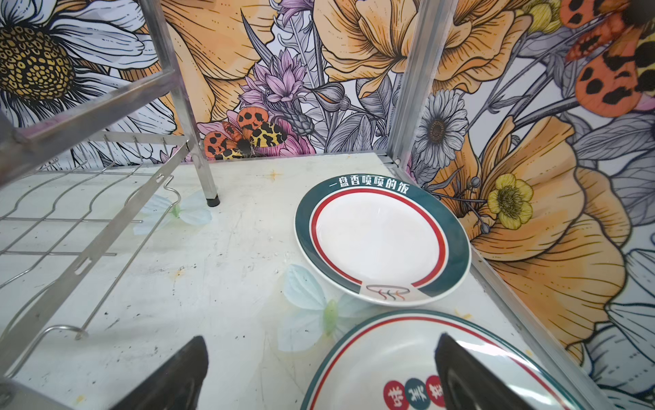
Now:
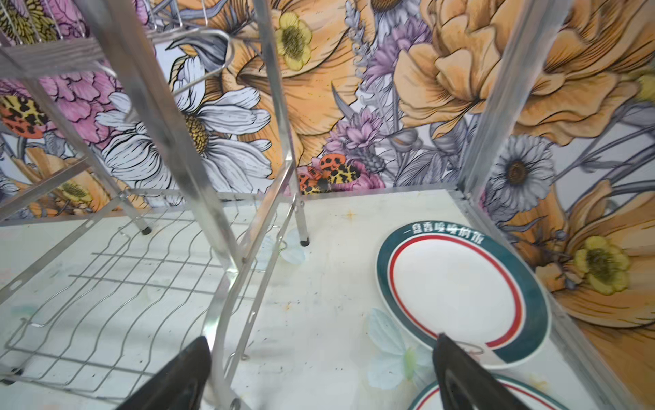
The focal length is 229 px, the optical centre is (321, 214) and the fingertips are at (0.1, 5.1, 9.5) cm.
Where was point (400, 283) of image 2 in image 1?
[323, 235]
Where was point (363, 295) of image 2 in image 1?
[280, 252]
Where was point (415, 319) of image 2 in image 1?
[339, 270]
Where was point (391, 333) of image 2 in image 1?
[310, 288]
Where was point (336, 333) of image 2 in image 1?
[242, 296]
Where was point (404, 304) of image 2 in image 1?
[327, 255]
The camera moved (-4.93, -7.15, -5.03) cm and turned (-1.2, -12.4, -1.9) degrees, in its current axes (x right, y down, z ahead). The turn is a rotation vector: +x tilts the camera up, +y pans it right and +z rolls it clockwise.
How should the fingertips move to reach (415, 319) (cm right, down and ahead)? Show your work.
In image 1: (339, 270)
Lens distortion: small, but non-square pixels can throw off triangulation
Depth ≈ 28.6 cm
Right of the camera ≈ 11.7 cm
Down from the camera ≈ 12.3 cm
Offset = (right, down, depth) - fingertips = (11.7, 12.3, 28.6) - (0.1, 5.1, 9.5) = (11.6, 7.2, 19.1) cm
Would closing now pinch that exact spot? no
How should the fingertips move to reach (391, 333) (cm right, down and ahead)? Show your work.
In image 1: (310, 288)
Lens distortion: small, but non-square pixels can throw off triangulation
Depth ≈ 28.6 cm
Right of the camera ≈ 8.7 cm
Down from the camera ≈ 13.8 cm
Offset = (right, down, depth) - fingertips = (8.7, 13.8, 28.6) - (0.1, 5.1, 9.5) = (8.6, 8.7, 19.1) cm
Would closing now pinch that exact spot? no
